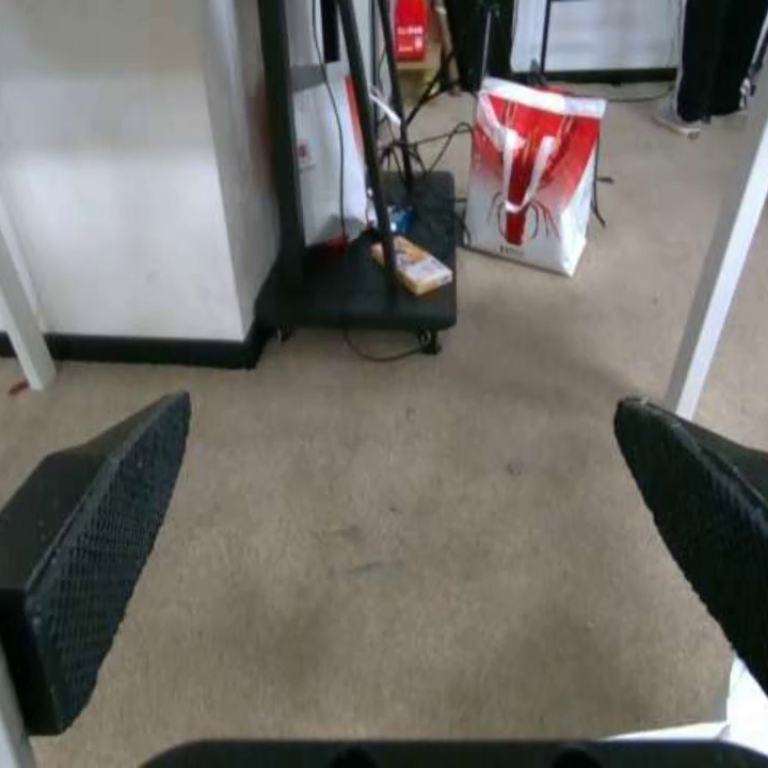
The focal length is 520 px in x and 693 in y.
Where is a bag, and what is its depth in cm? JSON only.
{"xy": [533, 140], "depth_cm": 116.1}
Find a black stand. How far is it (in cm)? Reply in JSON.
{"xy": [323, 289], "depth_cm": 109.5}
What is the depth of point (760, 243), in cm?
130.4
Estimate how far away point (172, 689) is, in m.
0.624
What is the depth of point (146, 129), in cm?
87.1
